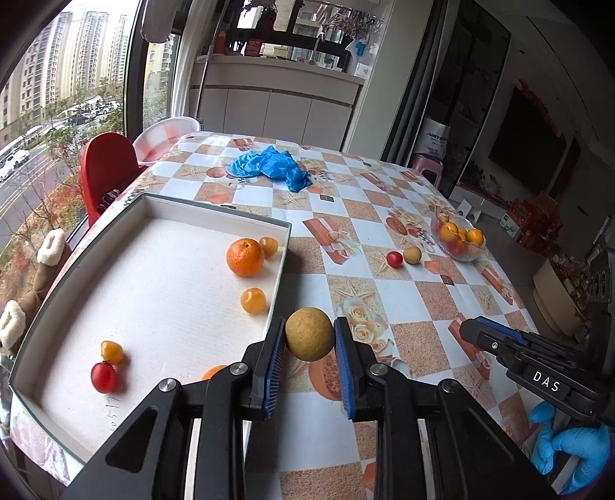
For the log: distance between point (x=331, y=208) and point (x=443, y=138)?
[1] 286 centimetres
[2] 170 centimetres
2
Quick one: depth of point (x=291, y=302)?
[1] 7 centimetres
[2] 13 centimetres
[3] 4 centimetres
[4] 23 centimetres
4
Are the camera and point (x=331, y=208) separated by more than 20 centimetres?
[1] No
[2] Yes
2
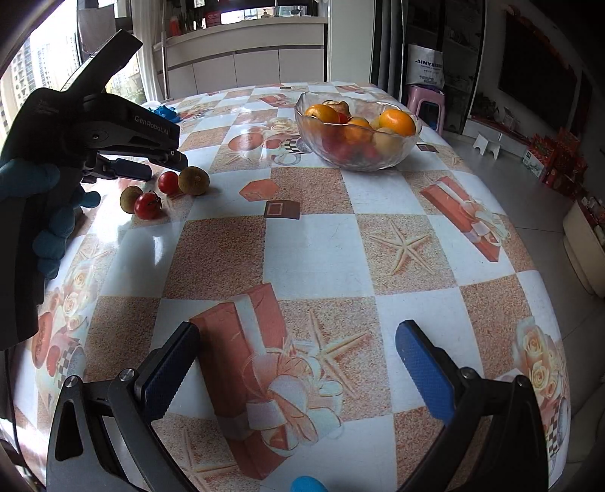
For the log: distance between point (x=285, y=60) and point (x=210, y=162)?
[1] 526 centimetres
[2] 221 centimetres
[3] 341 centimetres
[4] 143 centimetres
4
Quick one: depth of point (x=468, y=218)?
[1] 16 centimetres
[2] 10 centimetres
[3] 26 centimetres
[4] 41 centimetres
1
Are the camera and point (x=285, y=60) separated by more than 200 centimetres?
[1] Yes
[2] No
2
